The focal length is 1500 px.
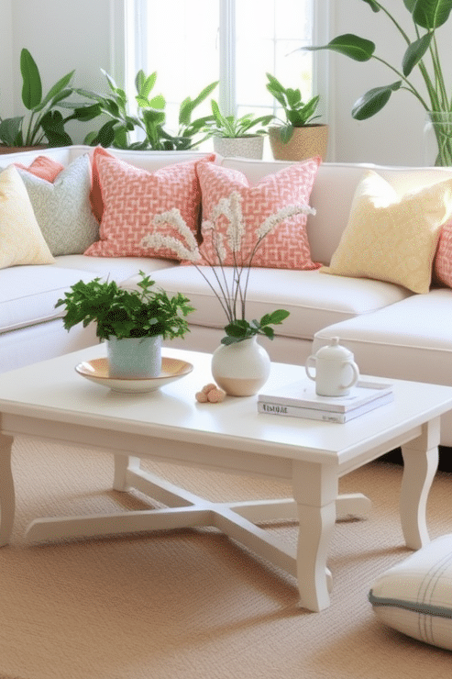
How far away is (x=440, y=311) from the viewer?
4.80 metres

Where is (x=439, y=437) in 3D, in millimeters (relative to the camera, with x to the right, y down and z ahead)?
(606, 275, 4280)

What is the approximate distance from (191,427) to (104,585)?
1.58 ft

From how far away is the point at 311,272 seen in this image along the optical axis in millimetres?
5366

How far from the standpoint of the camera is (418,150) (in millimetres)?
6460

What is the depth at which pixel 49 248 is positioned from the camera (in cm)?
566

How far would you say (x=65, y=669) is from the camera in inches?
129

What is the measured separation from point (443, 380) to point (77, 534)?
1203mm

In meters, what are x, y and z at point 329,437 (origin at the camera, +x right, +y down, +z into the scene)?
(0.24, 0.22, 3.50)

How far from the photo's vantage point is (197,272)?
5.40m

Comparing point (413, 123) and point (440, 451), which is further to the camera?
point (413, 123)

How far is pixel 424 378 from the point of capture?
4.53 m

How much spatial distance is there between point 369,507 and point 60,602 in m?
1.00

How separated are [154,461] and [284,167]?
1.44 meters

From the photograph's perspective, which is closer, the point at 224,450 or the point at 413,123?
the point at 224,450

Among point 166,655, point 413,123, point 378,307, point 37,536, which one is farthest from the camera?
point 413,123

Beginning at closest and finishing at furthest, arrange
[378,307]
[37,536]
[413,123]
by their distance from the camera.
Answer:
[37,536]
[378,307]
[413,123]

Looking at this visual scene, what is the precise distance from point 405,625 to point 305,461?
1.37 ft

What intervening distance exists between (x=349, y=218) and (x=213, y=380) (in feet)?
4.99

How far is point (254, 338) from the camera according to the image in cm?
392

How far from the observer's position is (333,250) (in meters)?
5.53

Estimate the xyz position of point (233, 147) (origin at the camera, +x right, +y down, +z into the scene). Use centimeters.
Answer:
(3, -85, 660)

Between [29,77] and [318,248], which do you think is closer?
[318,248]
